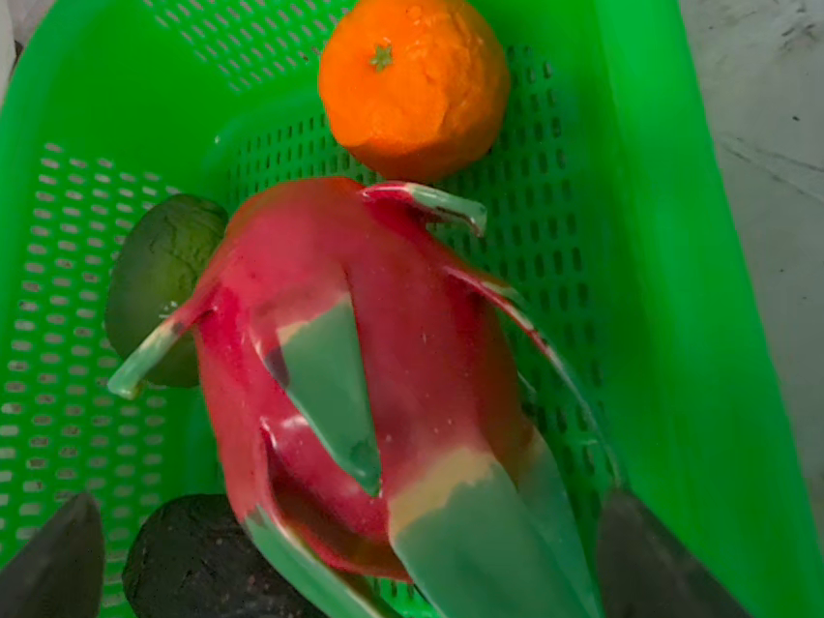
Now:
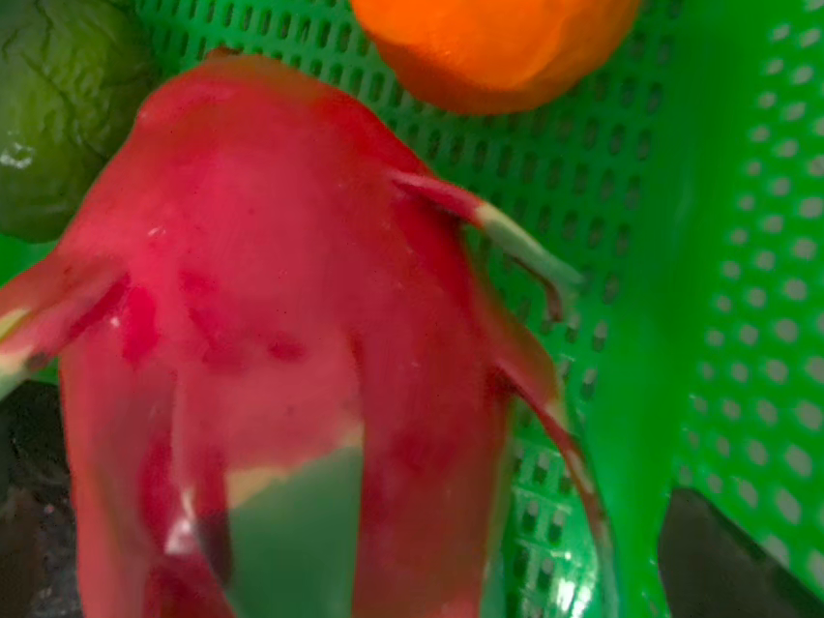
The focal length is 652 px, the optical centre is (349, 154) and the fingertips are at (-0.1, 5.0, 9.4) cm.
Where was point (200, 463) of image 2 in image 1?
[263, 331]
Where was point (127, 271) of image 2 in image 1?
[220, 279]
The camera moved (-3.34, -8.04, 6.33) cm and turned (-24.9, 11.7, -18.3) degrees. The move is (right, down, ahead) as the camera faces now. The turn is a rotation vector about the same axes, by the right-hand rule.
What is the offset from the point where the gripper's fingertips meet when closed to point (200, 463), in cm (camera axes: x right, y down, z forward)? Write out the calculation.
Match in image 1: (263, 331)
Lens distortion: small
Corrected for the turn = (263, 331) rotated by (24.9, -11.7, 18.3) degrees = (116, -12)
Parallax in y = -12 - 463 = -475 px
Pixels from centre = -12 - 154 = -166 px
Depth = (focal length * move down - pixels from centre * move ahead) / parallax = (652 * (-8.04) - (-166) * 6.33) / (-475) = (-5242.08 - (-1050.78)) / (-475) = -4191.3 / (-475) = 8.8 cm
Right of the camera ≈ -2.0 cm
Down from the camera ≈ 3.9 cm
Offset = (right, down, depth) - fingertips = (-2.0, 3.9, 8.8) - (-0.1, 5.0, 9.4) = (-1.9, -1.1, -0.6) cm
Between the fingers? maybe
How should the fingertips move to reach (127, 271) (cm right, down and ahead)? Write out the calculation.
Match in image 1: (220, 279)
Lens distortion: small
Corrected for the turn = (220, 279) rotated by (24.9, -11.7, 18.3) degrees = (79, -82)
Parallax in y = -82 - 271 = -353 px
Pixels from centre = -82 - 154 = -236 px
Depth = (focal length * move down - pixels from centre * move ahead) / parallax = (652 * (-8.04) - (-236) * 6.33) / (-353) = (-5242.08 - (-1493.88)) / (-353) = -3748.2 / (-353) = 10.6 cm
Right of the camera = (x - centre x) * depth / focal length = (127 - 349) * 10.6 / 652 = -3.6 cm
Down from the camera = (y - centre y) * depth / focal length = (271 - 154) * 10.6 / 652 = 1.9 cm
Offset = (right, down, depth) - fingertips = (-3.6, 1.9, 10.6) - (-0.1, 5.0, 9.4) = (-3.5, -3.1, 1.2) cm
Between the fingers? no
